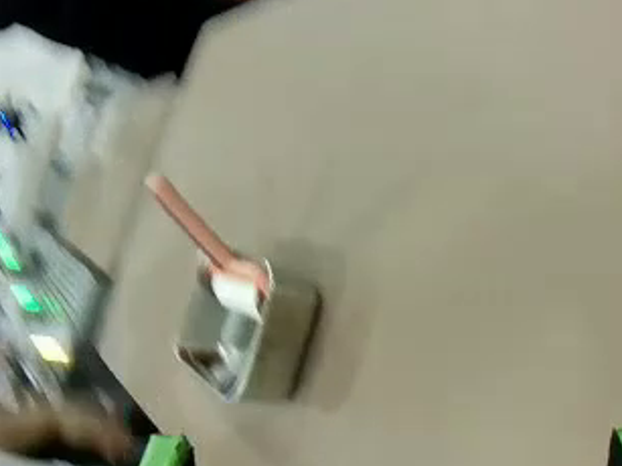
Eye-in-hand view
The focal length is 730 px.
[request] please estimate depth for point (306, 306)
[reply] 0.629 m.
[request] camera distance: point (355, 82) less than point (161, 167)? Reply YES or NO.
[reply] YES.
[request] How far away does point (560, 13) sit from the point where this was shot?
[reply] 0.493 m.
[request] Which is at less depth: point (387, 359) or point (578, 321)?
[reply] Point (578, 321).
